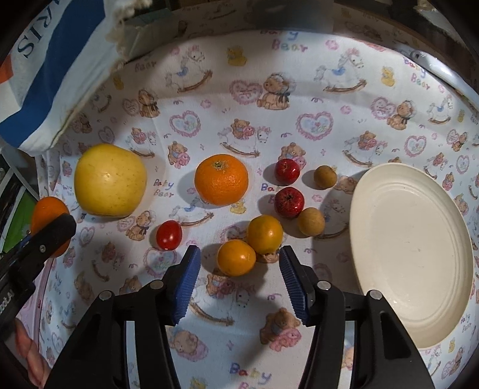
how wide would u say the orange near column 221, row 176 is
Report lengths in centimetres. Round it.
5 cm
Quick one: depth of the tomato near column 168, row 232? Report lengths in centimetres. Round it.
15 cm
